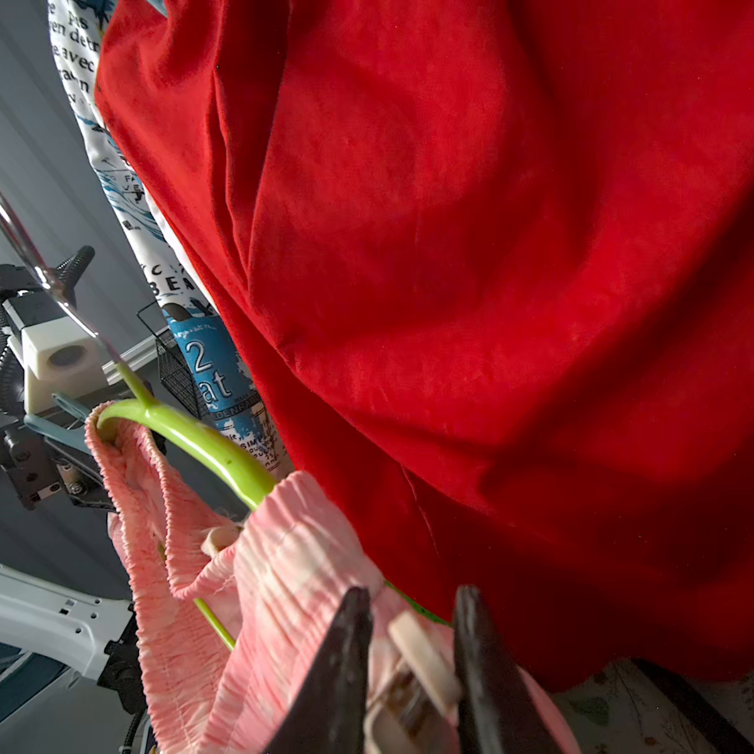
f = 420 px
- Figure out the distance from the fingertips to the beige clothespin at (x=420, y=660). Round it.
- 0.02 meters
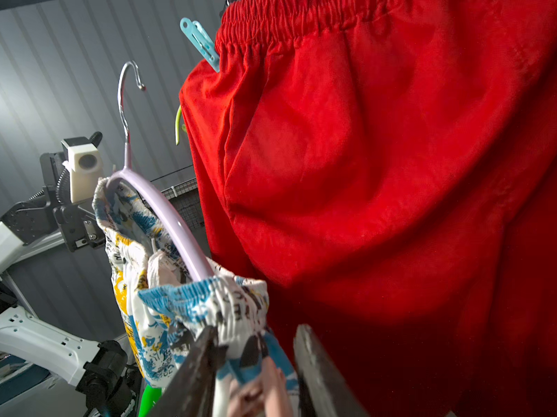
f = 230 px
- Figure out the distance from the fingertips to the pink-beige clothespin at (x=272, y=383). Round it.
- 0.02 meters
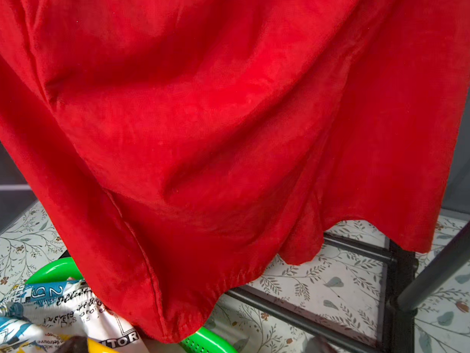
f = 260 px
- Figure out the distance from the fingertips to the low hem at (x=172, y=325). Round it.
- 0.23 meters
